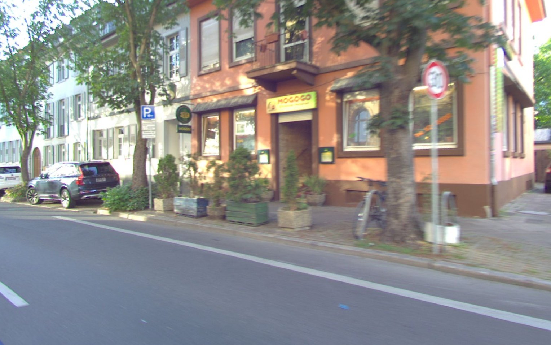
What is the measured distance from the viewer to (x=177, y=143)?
1776 cm

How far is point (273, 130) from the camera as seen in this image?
12.6 meters

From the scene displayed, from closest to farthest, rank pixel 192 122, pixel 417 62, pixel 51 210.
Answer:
1. pixel 417 62
2. pixel 51 210
3. pixel 192 122

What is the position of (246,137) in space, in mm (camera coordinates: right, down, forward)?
(-1111, -1303, 13766)

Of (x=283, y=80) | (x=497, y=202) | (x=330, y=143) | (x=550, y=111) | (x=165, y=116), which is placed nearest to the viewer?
(x=497, y=202)

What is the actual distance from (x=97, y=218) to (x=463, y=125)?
10503 millimetres

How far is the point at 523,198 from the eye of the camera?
1189cm

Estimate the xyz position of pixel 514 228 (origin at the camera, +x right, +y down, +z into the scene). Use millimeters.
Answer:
(4753, 1079, 7321)

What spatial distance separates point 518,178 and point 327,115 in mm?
7115

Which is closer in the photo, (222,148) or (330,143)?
(330,143)

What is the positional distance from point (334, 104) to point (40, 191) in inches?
486

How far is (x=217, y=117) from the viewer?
50.2ft

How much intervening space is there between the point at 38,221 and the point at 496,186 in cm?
1185

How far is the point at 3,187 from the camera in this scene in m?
18.4

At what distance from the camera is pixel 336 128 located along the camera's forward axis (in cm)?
1104

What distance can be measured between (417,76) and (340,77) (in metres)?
4.78

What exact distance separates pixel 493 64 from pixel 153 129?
9466 mm

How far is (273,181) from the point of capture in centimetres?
1263

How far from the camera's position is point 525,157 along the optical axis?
590 inches

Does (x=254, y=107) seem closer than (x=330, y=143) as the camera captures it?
No

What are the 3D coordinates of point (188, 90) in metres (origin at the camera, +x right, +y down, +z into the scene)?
(-3.86, -3.53, 15.72)

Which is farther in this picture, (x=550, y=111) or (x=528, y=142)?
(x=550, y=111)

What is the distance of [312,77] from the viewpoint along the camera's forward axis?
1141 centimetres
